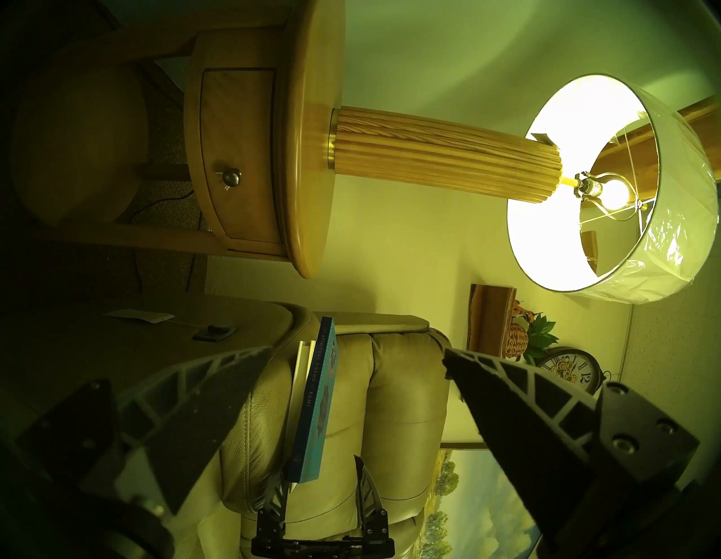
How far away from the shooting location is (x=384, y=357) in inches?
31.81

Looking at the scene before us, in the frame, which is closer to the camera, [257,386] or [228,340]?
[257,386]

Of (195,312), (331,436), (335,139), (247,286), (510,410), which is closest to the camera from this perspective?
(510,410)

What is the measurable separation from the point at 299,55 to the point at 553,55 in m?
0.714

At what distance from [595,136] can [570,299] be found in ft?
3.539

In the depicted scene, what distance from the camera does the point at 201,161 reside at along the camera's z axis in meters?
0.275

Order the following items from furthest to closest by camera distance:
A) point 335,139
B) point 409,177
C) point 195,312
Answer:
1. point 195,312
2. point 409,177
3. point 335,139

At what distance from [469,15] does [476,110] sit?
40.9cm

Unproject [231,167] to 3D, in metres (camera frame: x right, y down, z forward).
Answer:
(-0.135, -0.118, 0.277)

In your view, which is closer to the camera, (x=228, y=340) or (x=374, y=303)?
(x=228, y=340)

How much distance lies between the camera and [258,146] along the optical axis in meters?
0.266

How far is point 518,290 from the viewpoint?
136.2 cm

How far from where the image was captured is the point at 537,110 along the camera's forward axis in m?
0.778

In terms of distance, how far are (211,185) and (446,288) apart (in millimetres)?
1220

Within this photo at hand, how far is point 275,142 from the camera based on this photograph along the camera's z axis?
25.8 cm

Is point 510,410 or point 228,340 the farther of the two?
point 228,340

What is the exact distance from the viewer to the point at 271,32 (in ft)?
0.766

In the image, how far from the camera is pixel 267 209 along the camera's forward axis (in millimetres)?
312

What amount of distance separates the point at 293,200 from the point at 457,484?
5.578 feet

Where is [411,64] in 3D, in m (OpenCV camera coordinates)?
(0.148, -0.587, 0.685)

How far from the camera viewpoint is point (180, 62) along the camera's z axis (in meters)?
0.671

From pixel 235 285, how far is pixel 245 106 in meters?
1.152

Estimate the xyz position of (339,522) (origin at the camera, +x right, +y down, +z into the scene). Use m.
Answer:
(-0.061, 0.786, 0.769)
